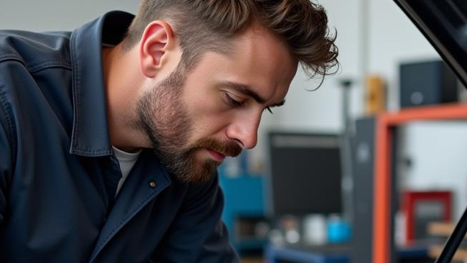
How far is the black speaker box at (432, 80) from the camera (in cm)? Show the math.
Endpoints: (398, 83), (458, 83)
True span: about 30.9 cm
Span in the image = 458 - 398 = 60 px
Focal length: about 770 px
Distance from the camera = focal length * true span / span in the image = 770 * 30.9 / 60 = 396.6 cm
